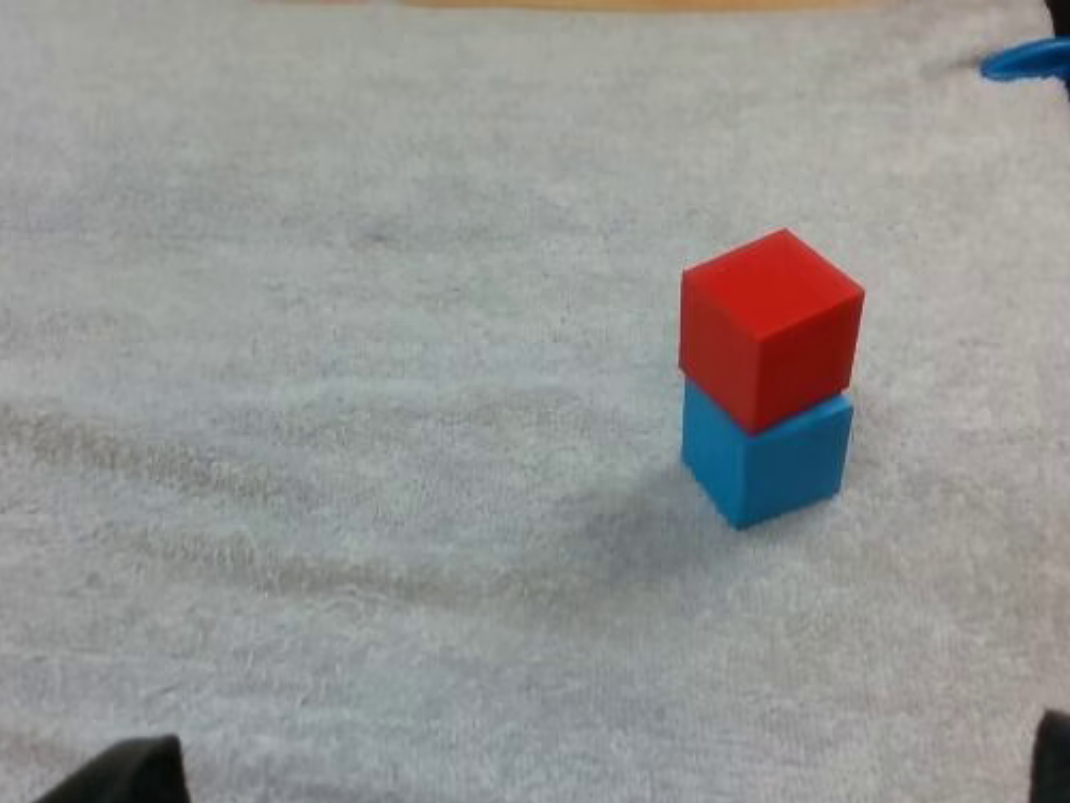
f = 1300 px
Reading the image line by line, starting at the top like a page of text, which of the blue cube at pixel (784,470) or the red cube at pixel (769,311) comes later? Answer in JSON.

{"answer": "the blue cube"}

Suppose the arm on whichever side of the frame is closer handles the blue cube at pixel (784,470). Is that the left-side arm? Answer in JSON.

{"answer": "no"}

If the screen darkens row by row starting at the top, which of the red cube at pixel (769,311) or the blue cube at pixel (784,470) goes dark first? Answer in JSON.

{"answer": "the red cube"}

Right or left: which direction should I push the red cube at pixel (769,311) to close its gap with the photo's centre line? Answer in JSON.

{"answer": "left"}

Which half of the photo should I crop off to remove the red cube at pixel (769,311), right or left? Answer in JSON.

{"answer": "right"}

